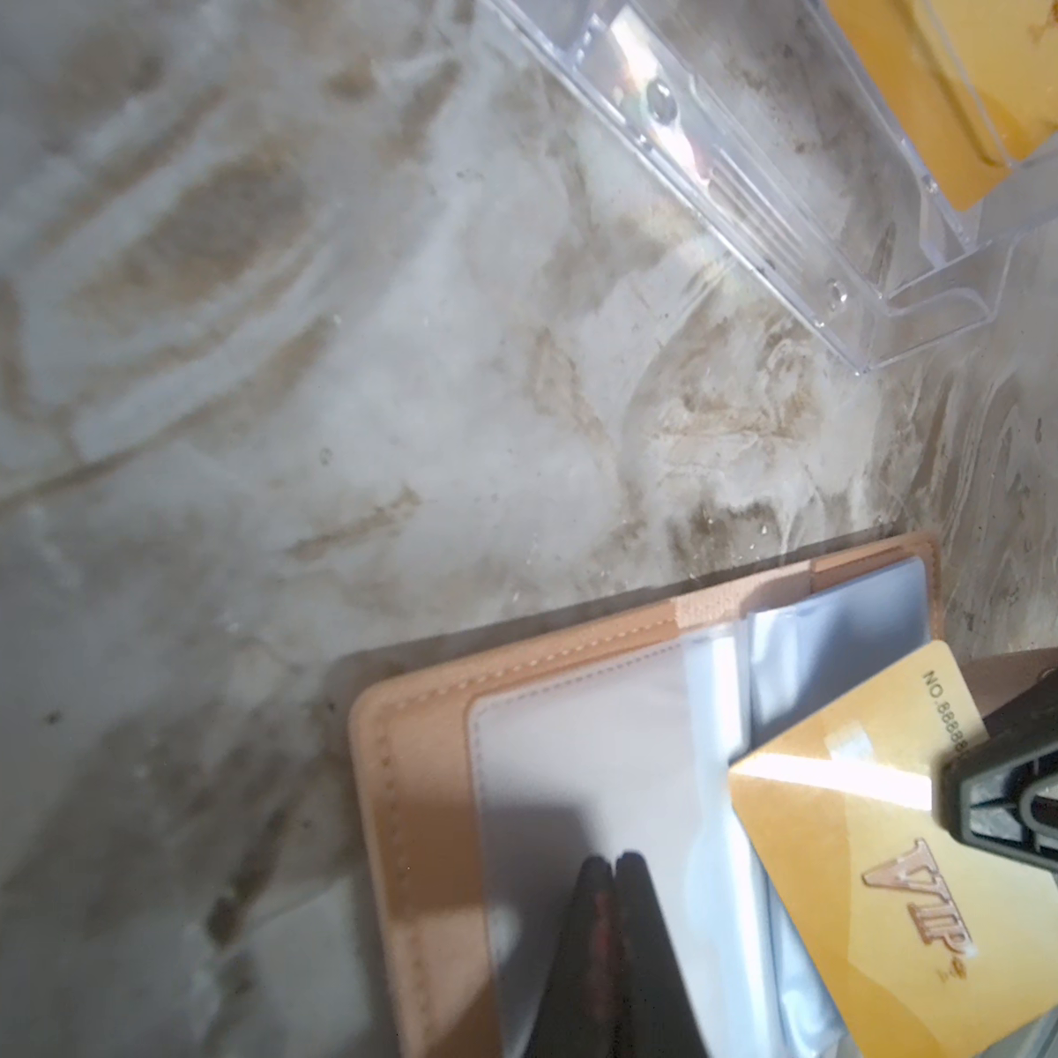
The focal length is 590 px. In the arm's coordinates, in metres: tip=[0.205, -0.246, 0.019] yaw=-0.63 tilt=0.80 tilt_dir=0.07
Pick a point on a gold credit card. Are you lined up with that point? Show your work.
Gold credit card: at (875, 879)
Going straight down, the gripper lands at: (565, 871)
Gap right in the image ≈ 0.065 m
Gap up in the image ≈ -0.013 m
Image right, in the arm's axes = (cos(yaw), sin(yaw)) = (cos(-0.63), sin(-0.63)) = (0.808, -0.589)
Image up, in the arm's axes = (-sin(yaw), cos(yaw)) = (0.589, 0.808)
Move = gap right × image right + gap up × image up = 0.065 × (0.808, -0.589) + (-0.013) × (0.589, 0.808) = (0.045, -0.049) m
Goal = tip + move = (0.205, -0.246) + (0.045, -0.049) = (0.250, -0.295) m
Distance to move = √(0.045² + (-0.049)²) = 0.067 m
Lined up (within 0.02 m)? 0.067 ≥ 0.02, so no
